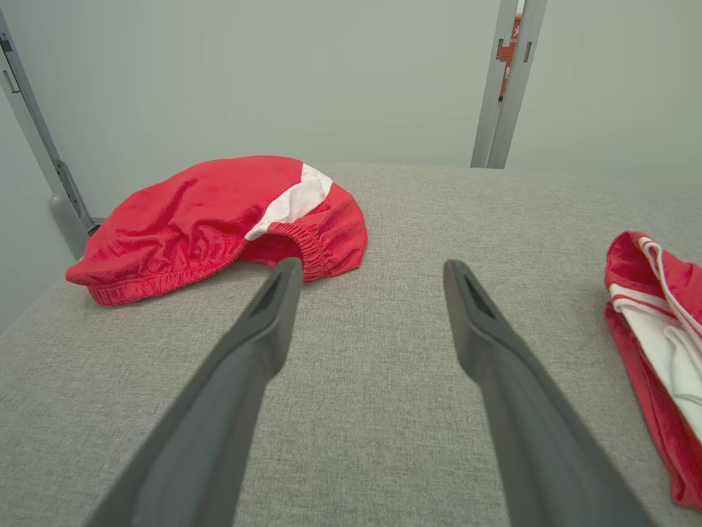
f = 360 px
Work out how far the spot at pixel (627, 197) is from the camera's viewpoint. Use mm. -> About 386 mm from the camera.
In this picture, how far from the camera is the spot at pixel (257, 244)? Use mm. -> Roughly 278 mm.
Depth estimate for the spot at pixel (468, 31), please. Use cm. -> Somewhere near 62.8 cm.
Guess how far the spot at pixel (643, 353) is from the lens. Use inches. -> Estimated at 7.8 in.
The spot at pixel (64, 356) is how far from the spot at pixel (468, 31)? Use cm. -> My estimate is 74.4 cm.
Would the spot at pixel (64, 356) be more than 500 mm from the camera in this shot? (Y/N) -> N
